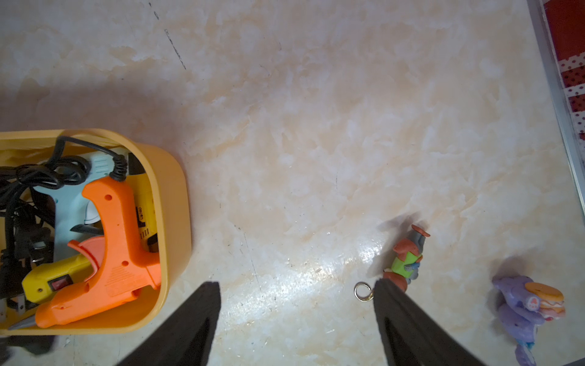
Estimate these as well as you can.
Query: Suppose the picture were reflected as in a mirror. Where would the pale blue glue gun near (76, 211) sit relative to the gripper, left or right?
Result: right
Query: If the photo were rotated 90 degrees clockwise, which would be further left: the pale blue glue gun near (76, 211) or the orange gun near (129, 270)?
Result: the orange gun
Query: If you crop this photo a little at a time from the bottom edge, which of the pale blue glue gun near (76, 211) or the orange gun near (129, 270) gets cut off first?
Result: the orange gun
Query: Nudging the pale blue glue gun near (76, 211) so it sits nearer the image's vertical centre line means moving it which way, right or left?
Result: right
Query: Which vertical edge of the picture, left or right, is nearest to the orange gun near (129, 270)?
Result: left
